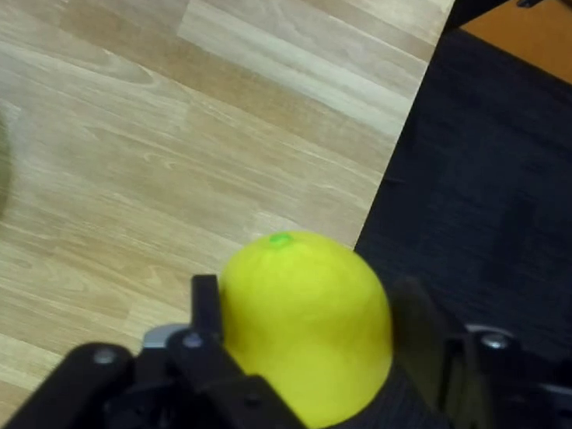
Operator: How much is the distance from the lemon seen at x=303, y=340 to the point at x=406, y=426?
Robot: approximately 47.1 inches
Operator: Is it the case that the lemon seen at x=303, y=340 is closer to the camera than the point at x=406, y=426?
Robot: yes
Operator: The point at x=462, y=174 and the point at x=414, y=309: which one is nearer to the camera?
Robot: the point at x=414, y=309
Operator: Range to the point at x=282, y=252?
Robot: approximately 6.6 inches
